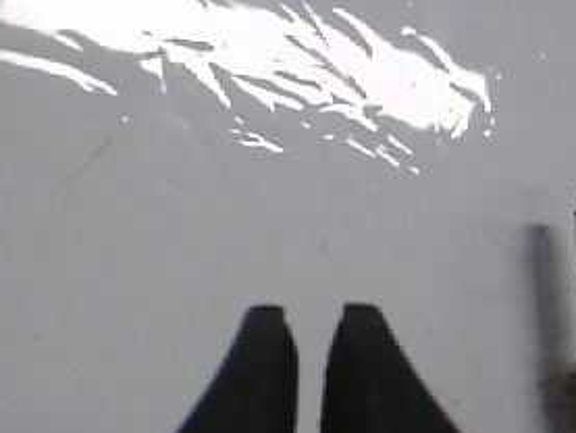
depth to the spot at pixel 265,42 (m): 0.32
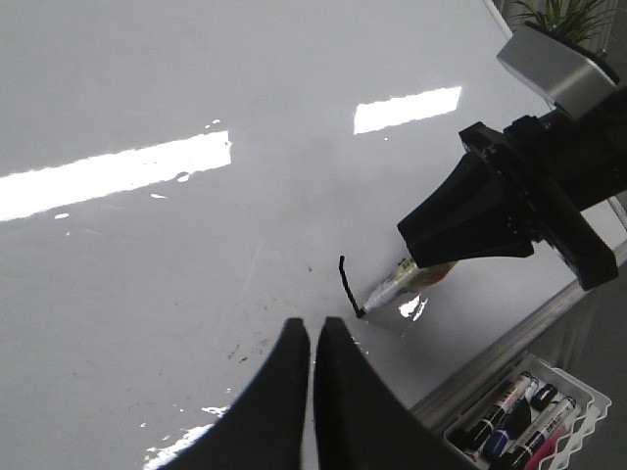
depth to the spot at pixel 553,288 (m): 0.48
